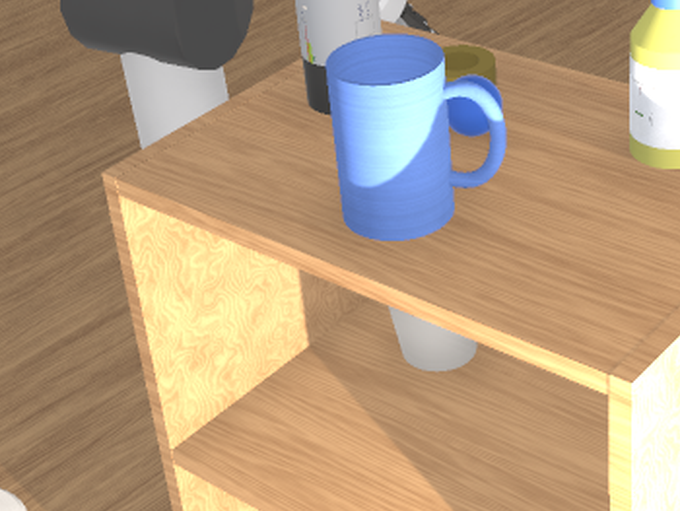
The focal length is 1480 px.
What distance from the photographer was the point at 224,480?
1138mm

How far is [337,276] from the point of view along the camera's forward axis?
92.1cm

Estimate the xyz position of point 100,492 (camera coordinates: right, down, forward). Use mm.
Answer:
(-246, 243, 1535)

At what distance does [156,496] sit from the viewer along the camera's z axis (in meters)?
1.522

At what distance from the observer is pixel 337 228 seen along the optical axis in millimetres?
953

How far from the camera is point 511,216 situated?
944 millimetres

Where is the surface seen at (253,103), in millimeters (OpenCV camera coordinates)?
(-65, -114, 1113)

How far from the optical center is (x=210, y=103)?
1.244m

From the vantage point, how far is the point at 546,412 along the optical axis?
1163 millimetres

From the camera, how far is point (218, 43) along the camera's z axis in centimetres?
120.3

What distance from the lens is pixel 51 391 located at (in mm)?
1688

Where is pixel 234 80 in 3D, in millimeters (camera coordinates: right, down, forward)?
(-166, -274, 2316)
